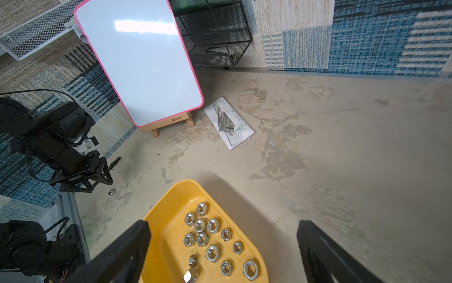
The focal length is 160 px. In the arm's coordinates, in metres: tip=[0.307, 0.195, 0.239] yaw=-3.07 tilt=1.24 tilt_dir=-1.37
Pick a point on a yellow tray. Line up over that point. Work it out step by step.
Yellow tray: pixel (165, 267)
Spot straight below the gripper: (268, 268)
Gap right in the image ~ -0.206 m
Gap up in the image ~ 0.014 m
Image right, in the arm's axes = (cos(yaw), sin(yaw)) = (cos(-3.07), sin(-3.07)) = (-0.997, -0.072)
Image up, in the arm's axes = (-sin(yaw), cos(yaw)) = (0.072, -0.997)
Move = gap right * image right + gap up * image up = -0.206 * (-0.997, -0.072) + 0.014 * (0.072, -0.997) = (0.206, 0.001) m
Goal = tip + move = (0.307, 0.195) + (0.206, 0.001) = (0.513, 0.196) m
Distance to move = sqrt(0.206**2 + 0.001**2) = 0.206 m
Already lined up (within 0.02 m)? 0.206 >= 0.02, so no
